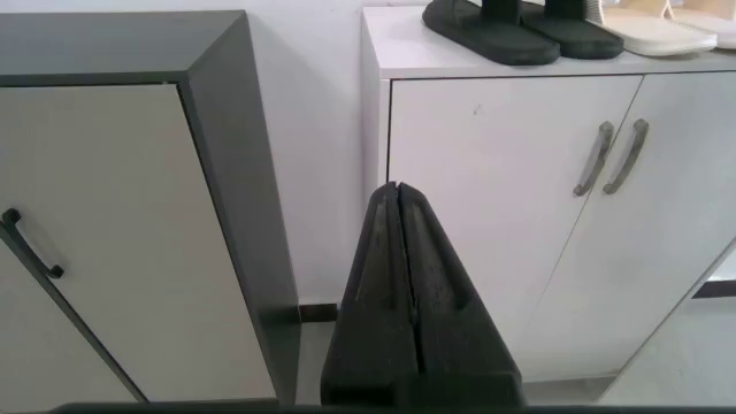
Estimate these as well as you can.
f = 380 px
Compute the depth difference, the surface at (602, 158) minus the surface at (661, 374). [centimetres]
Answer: -53 centimeters
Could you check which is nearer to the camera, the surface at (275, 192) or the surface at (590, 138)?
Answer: The surface at (590, 138)
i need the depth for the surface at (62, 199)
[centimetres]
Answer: 39 centimeters
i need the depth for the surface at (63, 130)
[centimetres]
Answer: 34 centimeters
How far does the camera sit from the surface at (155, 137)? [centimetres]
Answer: 35 centimeters
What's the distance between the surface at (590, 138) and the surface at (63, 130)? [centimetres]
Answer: 50 centimeters
